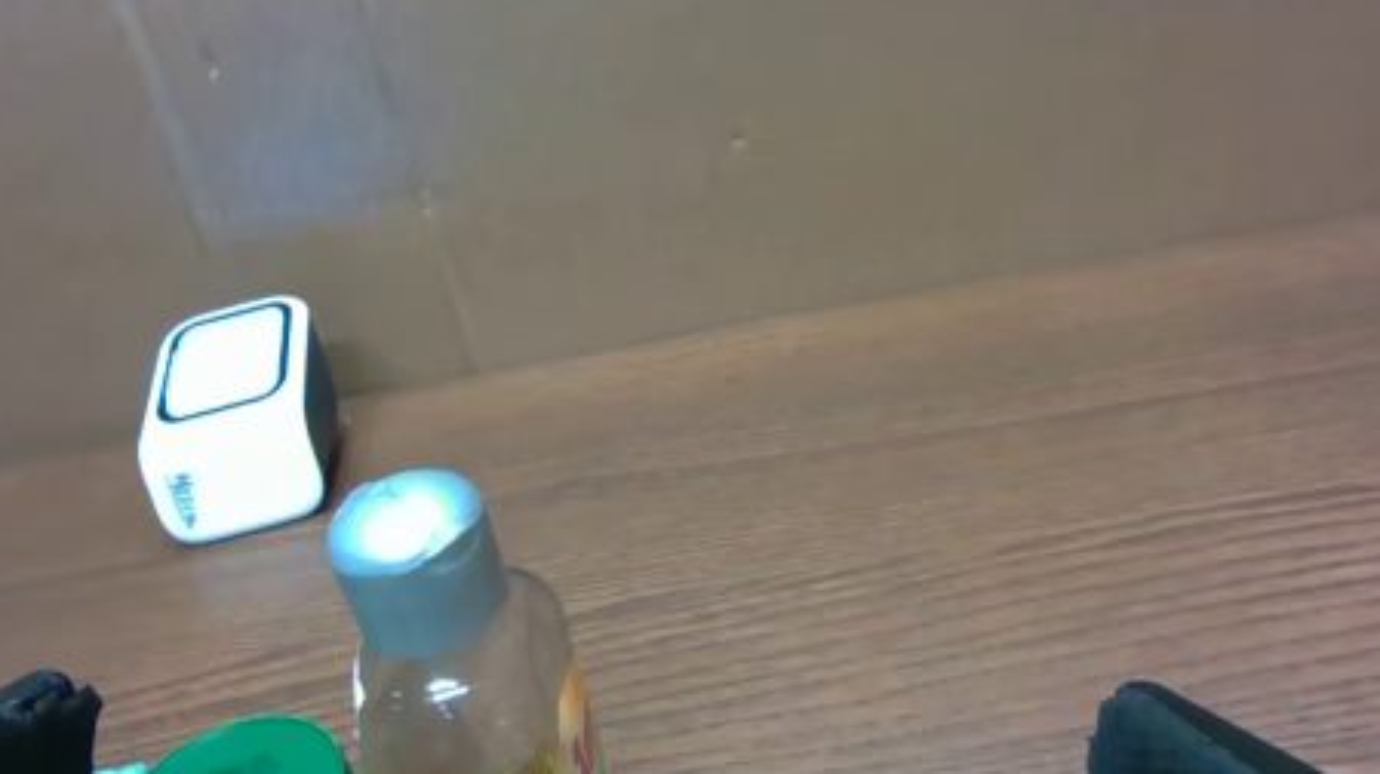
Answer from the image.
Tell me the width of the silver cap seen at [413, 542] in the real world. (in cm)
Approx. 2.9 cm
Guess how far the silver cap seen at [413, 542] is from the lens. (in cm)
Approx. 18.4 cm
